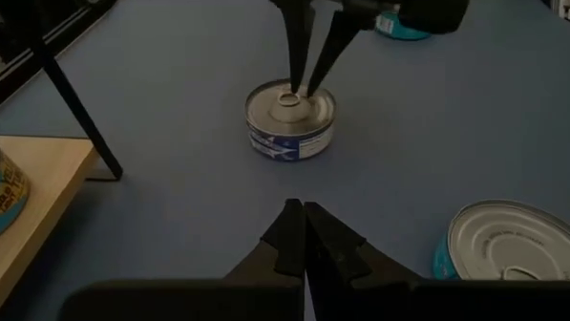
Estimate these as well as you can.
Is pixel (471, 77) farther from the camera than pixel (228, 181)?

Yes

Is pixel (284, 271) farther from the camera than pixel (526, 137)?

No

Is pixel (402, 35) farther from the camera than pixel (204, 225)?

Yes

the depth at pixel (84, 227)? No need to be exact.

Approx. 24 centimeters

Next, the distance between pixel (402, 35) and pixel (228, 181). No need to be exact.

Approx. 32 centimeters

